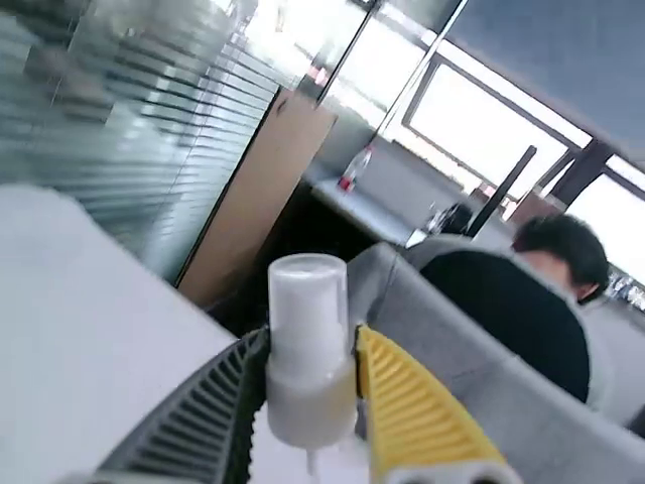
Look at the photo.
Tell me if point (513, 79) is farther away than point (111, 227).
Answer:
Yes
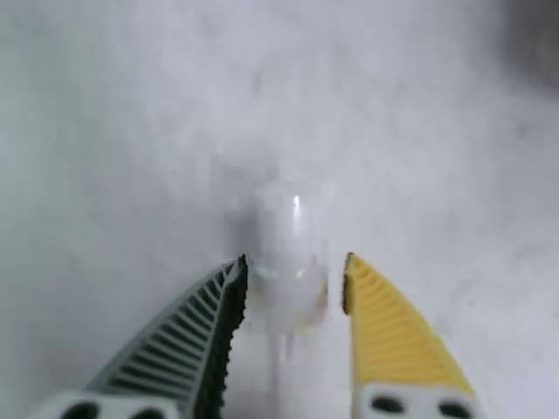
Tell me if point (44, 27) is farther away than point (427, 385).
Answer:
Yes
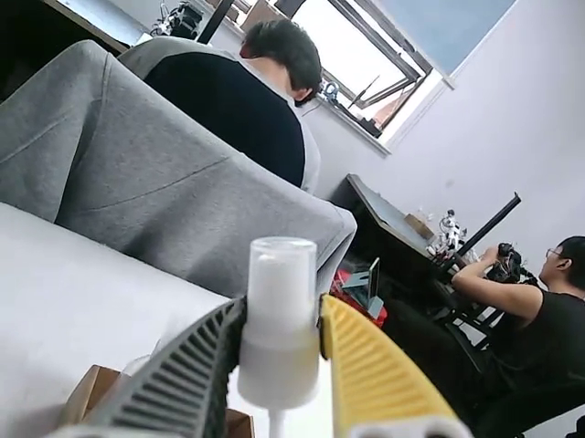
Tell me if point (547, 142) is farther away than point (181, 198).
Answer:
Yes
